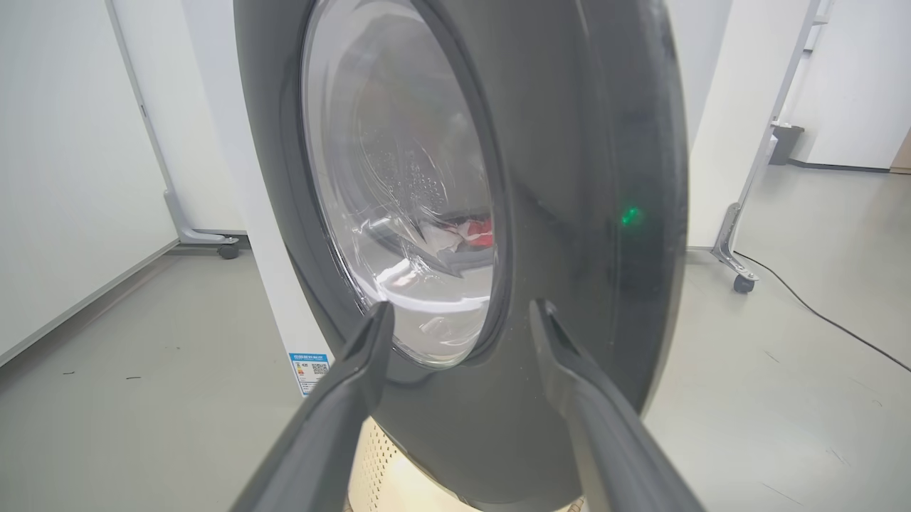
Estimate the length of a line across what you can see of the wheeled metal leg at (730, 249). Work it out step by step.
Physical span ≈ 23.4 cm
Edges: (723, 218), (740, 292)
Span in the image = √((740 − 723)² + (292 − 218)²) = 76 px
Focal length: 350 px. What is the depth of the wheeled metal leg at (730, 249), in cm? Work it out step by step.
Distance from the camera = focal length × physical span ÷ span in the image = 350 × 23.4 ÷ 76 = 107.8 cm
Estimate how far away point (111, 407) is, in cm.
62.8
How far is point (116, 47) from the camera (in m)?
0.824
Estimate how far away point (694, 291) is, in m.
1.012
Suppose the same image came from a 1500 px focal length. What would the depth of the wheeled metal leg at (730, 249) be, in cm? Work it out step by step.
Distance from the camera = focal length × physical span ÷ span in the image = 1500 × 23.4 ÷ 76 = 461.8 cm
